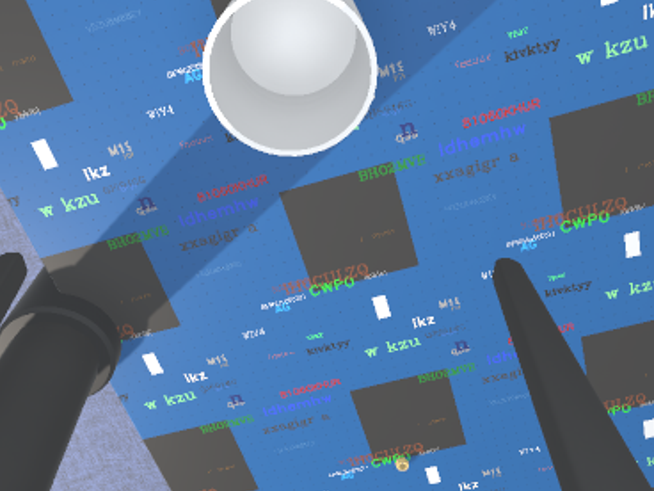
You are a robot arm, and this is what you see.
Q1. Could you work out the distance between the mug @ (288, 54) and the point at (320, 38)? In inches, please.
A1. About 0.9 in

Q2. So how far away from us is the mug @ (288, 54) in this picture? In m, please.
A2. About 0.376 m

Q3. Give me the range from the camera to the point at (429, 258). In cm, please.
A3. About 46.0 cm

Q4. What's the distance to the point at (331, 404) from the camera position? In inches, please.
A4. About 20.8 in

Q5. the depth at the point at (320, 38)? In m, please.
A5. About 0.372 m

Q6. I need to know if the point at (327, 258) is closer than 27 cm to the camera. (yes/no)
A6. No

